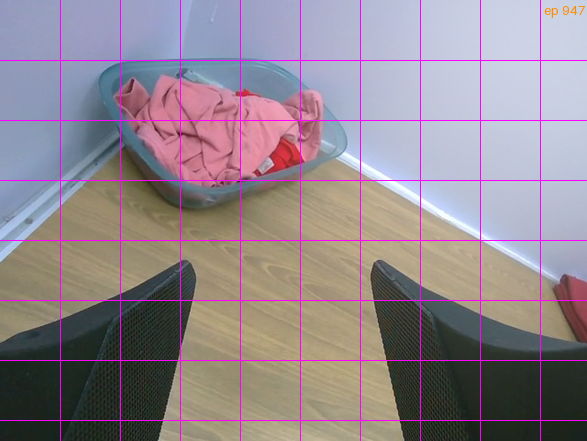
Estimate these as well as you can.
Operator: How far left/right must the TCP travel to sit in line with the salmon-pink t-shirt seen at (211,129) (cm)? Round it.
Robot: Left by 11 centimeters
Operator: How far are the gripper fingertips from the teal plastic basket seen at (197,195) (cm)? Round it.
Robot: About 31 centimeters
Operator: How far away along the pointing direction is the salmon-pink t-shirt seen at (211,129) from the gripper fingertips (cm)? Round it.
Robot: About 35 centimeters
